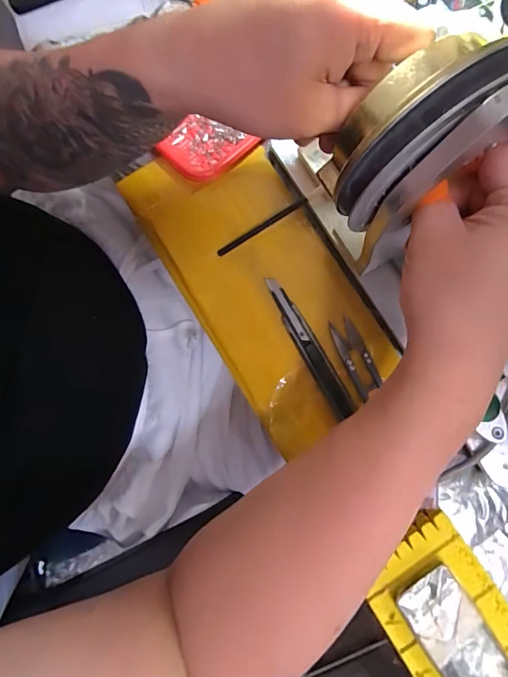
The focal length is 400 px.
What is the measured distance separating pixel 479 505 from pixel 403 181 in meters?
0.268

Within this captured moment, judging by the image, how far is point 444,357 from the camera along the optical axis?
0.615 feet

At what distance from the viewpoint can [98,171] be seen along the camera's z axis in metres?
0.303

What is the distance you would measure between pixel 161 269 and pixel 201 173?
0.111m

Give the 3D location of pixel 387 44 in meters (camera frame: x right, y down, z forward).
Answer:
(0.061, -0.136, 0.167)

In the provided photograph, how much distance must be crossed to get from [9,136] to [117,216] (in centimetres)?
16.0

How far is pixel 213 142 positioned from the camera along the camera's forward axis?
0.370 m

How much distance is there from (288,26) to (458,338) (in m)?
0.159

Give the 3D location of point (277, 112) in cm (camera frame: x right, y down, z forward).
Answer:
(1.2, -11.0, 18.2)

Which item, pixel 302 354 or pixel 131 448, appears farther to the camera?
pixel 131 448

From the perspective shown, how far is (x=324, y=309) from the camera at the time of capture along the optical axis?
339 mm

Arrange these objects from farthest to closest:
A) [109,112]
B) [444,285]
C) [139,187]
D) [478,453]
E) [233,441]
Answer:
[233,441] → [139,187] → [478,453] → [109,112] → [444,285]

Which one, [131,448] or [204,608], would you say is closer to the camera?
[204,608]

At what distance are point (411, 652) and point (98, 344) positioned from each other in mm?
378

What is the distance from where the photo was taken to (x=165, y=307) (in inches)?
16.74

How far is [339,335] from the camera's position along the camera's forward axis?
33.7 centimetres

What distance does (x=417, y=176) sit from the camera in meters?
0.174

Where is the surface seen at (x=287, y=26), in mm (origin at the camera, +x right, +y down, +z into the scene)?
(14, -137, 159)

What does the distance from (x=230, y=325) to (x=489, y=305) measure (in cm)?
21.4

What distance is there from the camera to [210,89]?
0.608ft

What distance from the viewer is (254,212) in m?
0.352

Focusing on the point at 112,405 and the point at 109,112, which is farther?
the point at 112,405

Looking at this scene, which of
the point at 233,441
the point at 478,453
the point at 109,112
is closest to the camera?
the point at 109,112
